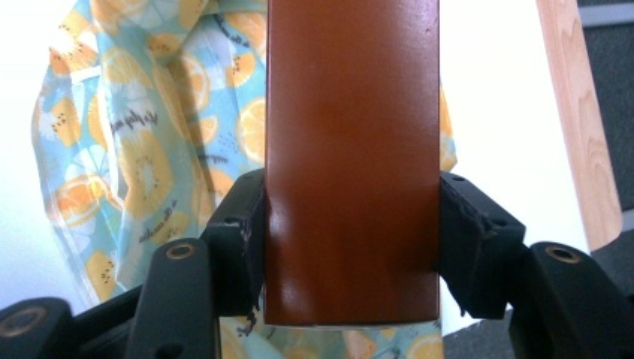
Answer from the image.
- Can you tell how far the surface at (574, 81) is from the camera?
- 35.4 cm.
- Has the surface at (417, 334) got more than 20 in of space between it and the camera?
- No.
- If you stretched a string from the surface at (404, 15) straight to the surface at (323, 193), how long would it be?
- 5.4 cm.
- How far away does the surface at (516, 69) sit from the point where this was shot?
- 30.7 cm.
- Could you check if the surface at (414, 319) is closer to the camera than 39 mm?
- No.
